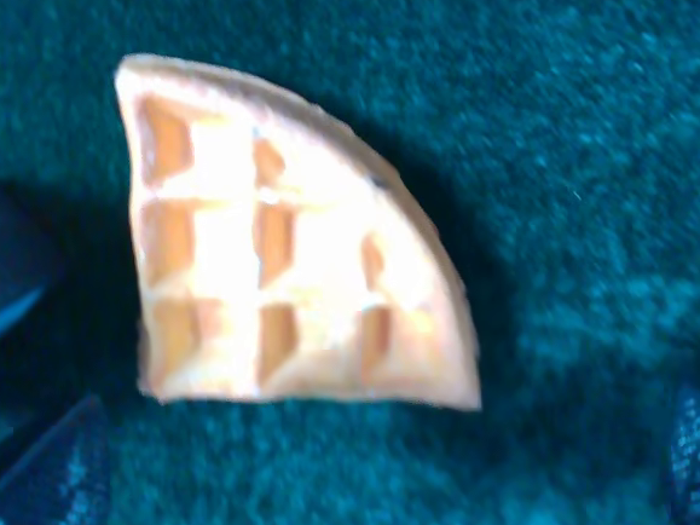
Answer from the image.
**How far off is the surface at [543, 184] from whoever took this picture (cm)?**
Around 18.7 cm.

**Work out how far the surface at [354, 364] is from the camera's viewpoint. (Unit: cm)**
Around 16.9 cm.

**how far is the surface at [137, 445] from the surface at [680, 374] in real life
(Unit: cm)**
Around 15.2 cm.

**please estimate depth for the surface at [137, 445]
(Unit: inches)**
Around 8.2 in.

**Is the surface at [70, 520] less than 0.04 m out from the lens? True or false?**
False.

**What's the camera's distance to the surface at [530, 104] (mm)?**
Around 182 mm.

